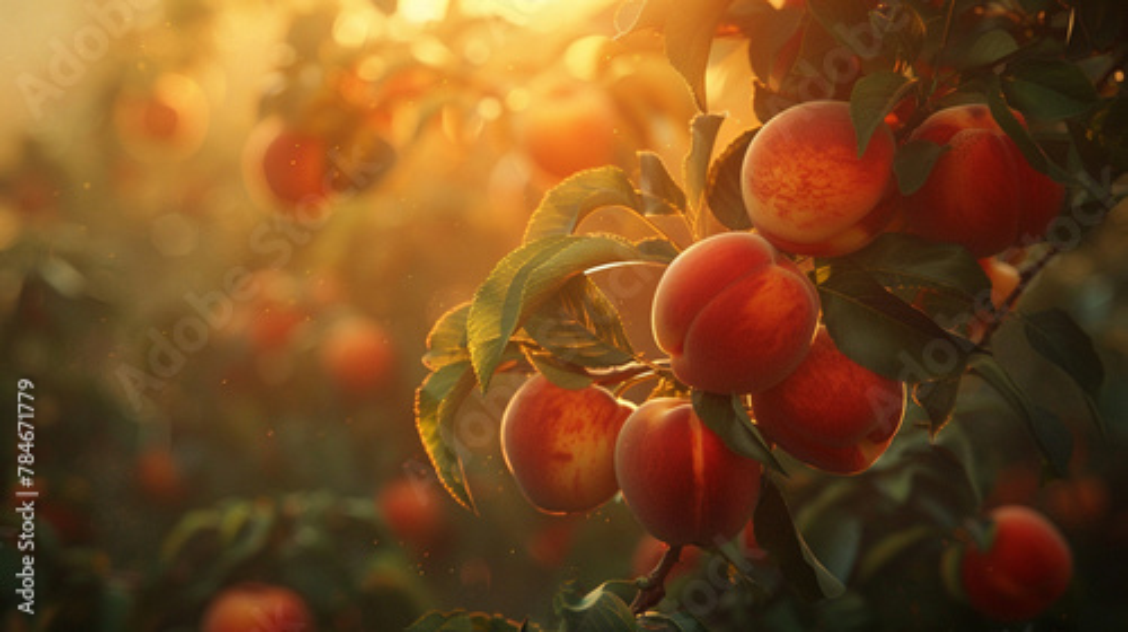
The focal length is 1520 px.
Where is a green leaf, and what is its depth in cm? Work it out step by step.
Pixel: (531, 290)
Edge pixels: (468, 339), (612, 235)
Apparent span = sqrt((612 - 468)^2 + (339 - 235)^2) = 178 px
True span: about 7.5 cm
Distance = focal length * true span / apparent span = 1520 * 7.5 / 178 = 64.0 cm
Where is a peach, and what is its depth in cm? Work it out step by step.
Pixel: (734, 314)
Edge pixels: (653, 308), (815, 321)
Apparent span = sqrt((815 - 653)^2 + (321 - 308)^2) = 163 px
True span: about 6.7 cm
Distance = focal length * true span / apparent span = 1520 * 6.7 / 163 = 62.5 cm
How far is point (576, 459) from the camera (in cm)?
71.6
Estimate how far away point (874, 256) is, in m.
0.636
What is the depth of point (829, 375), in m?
0.641
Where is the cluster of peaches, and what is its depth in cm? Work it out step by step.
Pixel: (772, 328)
Edge pixels: (542, 508), (993, 120)
Apparent span = sqrt((993 - 542)^2 + (508 - 120)^2) = 595 px
True span: about 25.0 cm
Distance = focal length * true span / apparent span = 1520 * 25.0 / 595 = 63.9 cm
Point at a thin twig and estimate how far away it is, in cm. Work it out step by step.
Pixel: (655, 583)
Edge pixels: (635, 615), (677, 547)
Apparent span = sqrt((677 - 635)^2 + (615 - 547)^2) = 80 px
True span: about 3.8 cm
Distance = focal length * true span / apparent span = 1520 * 3.8 / 80 = 72.2 cm
